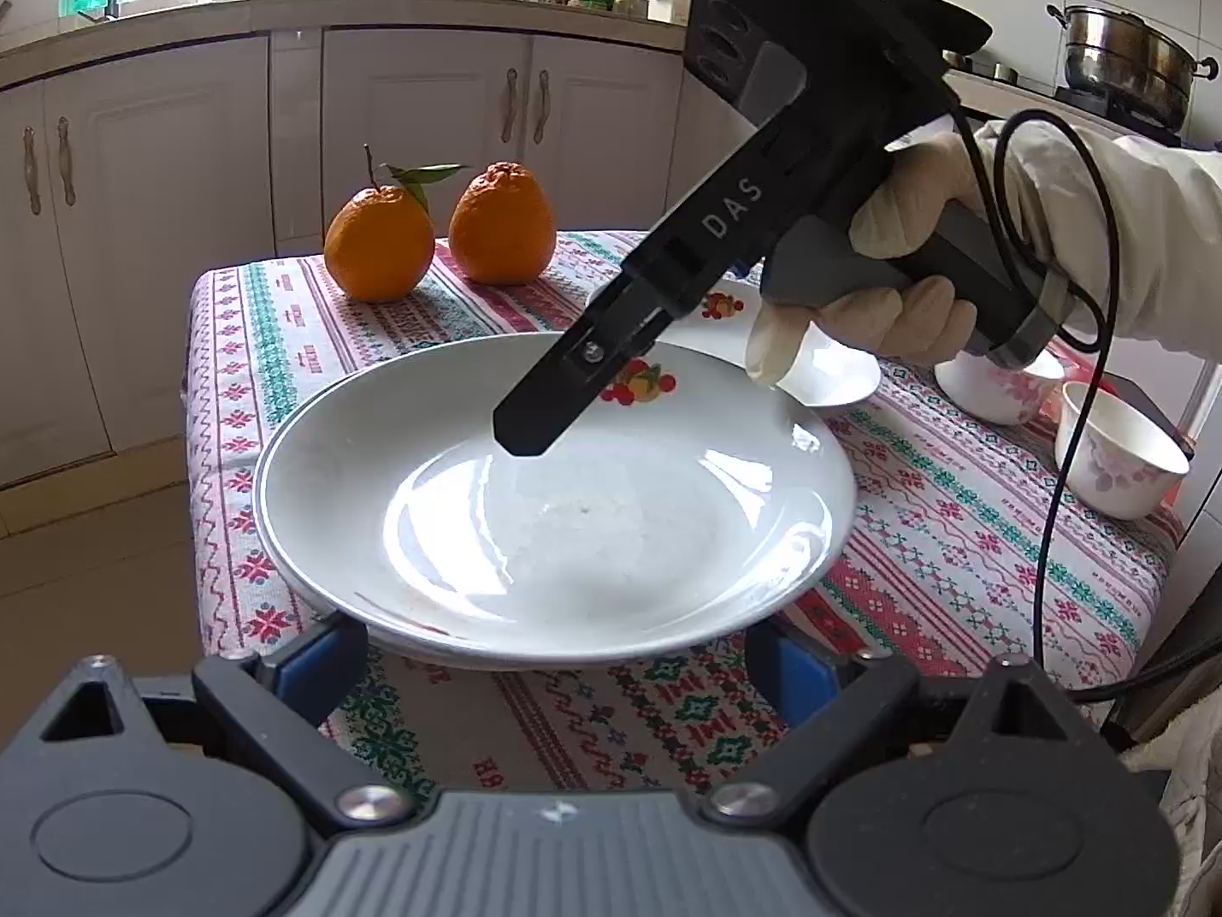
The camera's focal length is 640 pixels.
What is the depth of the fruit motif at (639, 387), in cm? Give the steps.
Real span ≈ 2.2 cm
Opposite edges: (623, 406), (661, 365)
Span in the image = √((661 − 623)² + (406 − 365)²) = 56 px
Depth = focal length × real span ÷ span in the image = 640 × 2.2 ÷ 56 = 25.1 cm
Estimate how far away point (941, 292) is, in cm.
18.1
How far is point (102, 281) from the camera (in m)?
0.803
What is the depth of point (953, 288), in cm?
18.8
